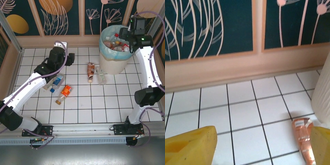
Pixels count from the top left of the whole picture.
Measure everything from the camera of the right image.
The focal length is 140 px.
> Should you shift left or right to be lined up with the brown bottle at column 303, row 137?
right
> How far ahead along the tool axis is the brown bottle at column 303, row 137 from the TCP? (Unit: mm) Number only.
190
